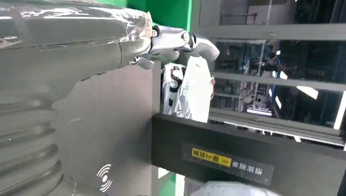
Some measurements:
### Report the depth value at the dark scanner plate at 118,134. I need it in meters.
around 0.344 meters

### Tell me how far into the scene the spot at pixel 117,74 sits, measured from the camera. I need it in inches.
around 12.7 inches

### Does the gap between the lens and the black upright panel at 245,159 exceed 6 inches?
yep

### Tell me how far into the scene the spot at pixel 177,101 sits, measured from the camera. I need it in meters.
around 0.520 meters

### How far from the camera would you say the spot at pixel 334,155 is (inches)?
around 11.9 inches

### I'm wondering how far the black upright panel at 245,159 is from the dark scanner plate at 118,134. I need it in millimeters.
around 265 millimeters

